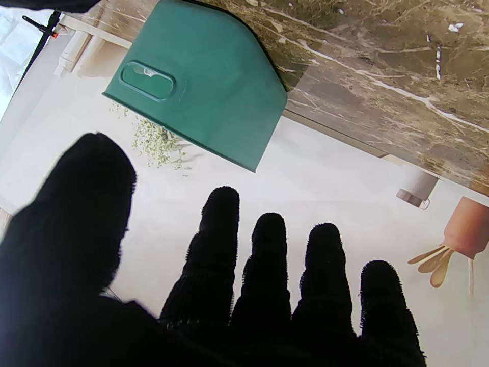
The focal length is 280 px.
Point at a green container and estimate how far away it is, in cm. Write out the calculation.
Pixel: (196, 80)
Endpoints: (177, 134), (239, 21)
Span in pixels = √((239 - 177)² + (134 - 21)²) = 129 px
True span ≈ 14.3 cm
Depth = focal length × true span / span in pixels = 280 × 14.3 / 129 = 31.0 cm
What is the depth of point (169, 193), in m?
0.748
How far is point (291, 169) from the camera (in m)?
0.653
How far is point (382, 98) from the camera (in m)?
0.317
